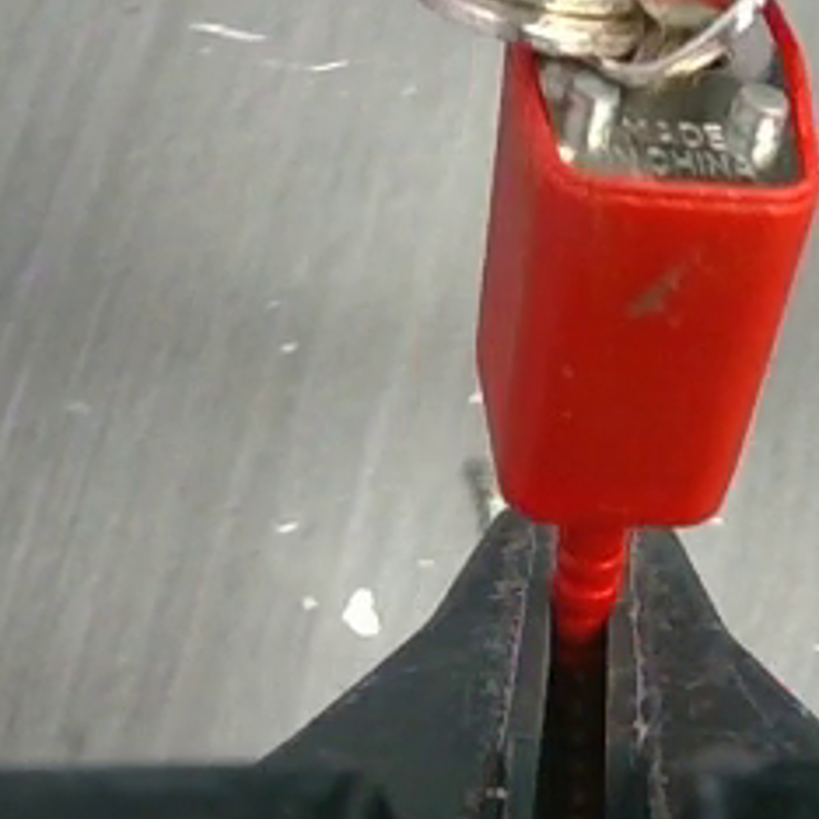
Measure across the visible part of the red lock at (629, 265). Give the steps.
Actual size ≈ 2.0 cm
Edges: (489, 251), (789, 281)
Size in the image = √((789 − 489)² + (281 − 251)²) = 301 px
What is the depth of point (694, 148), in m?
0.082
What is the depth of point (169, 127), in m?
0.345
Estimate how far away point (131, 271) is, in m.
0.334
